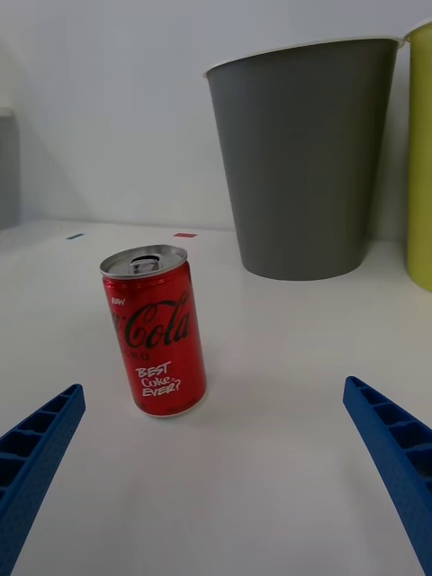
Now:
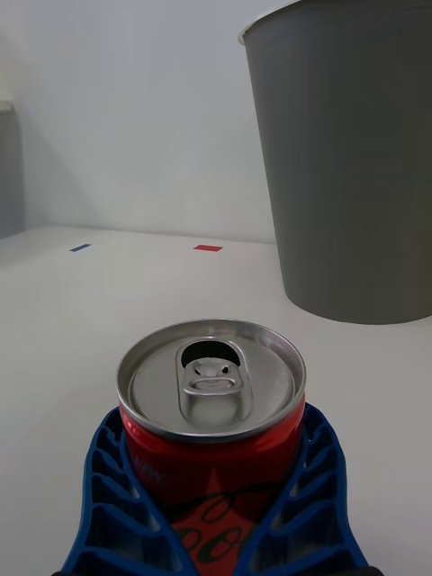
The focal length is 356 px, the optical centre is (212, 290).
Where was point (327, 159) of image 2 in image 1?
[264, 161]
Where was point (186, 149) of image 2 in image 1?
[168, 153]
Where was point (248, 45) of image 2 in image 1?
[210, 81]
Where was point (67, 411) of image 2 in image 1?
[82, 335]
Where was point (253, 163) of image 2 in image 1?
[222, 165]
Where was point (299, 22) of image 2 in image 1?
[241, 71]
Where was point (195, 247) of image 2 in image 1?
[175, 235]
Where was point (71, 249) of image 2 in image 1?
[67, 238]
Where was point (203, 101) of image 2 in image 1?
[182, 114]
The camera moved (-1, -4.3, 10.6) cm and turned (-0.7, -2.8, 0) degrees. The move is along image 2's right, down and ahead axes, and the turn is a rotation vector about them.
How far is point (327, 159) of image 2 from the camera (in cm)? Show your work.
Same point in image 1: (264, 161)
Lens distortion: small
Corrected for the turn = (264, 161) rotated by (0.7, 2.8, 0) degrees = (282, 155)
Shift in x = 282 - 327 = -45 px
Pixels from centre = 282 - 212 = 70 px
Depth = (focal length * move right - pixels from centre * move ahead) / shift = (356 * (-1) - 70 * 10.6) / (-45) = (-356 - 742) / (-45) = -1098 / (-45) = 24.4 cm
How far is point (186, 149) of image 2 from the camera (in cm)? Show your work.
Same point in image 1: (168, 153)
Lens distortion: small
Corrected for the turn = (168, 153) rotated by (0.7, 2.8, 0) degrees = (185, 149)
Shift in x = 185 - 186 = -1 px, too small to triangulate
Depth by eye ~ 53.7 cm
